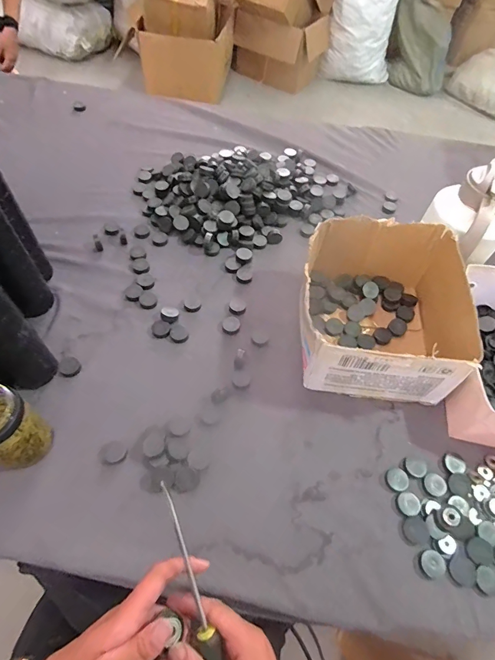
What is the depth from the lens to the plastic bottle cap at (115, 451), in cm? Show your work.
Opposite edges: (99, 452), (128, 452)
Physical size parallel to the image plane ≈ 4.3 cm
Apparent size = 128 - 99 = 29 px
Focal length ≈ 370 px
Distance = focal length × physical size / apparent size = 370 × 4.3 / 29 = 54.9 cm
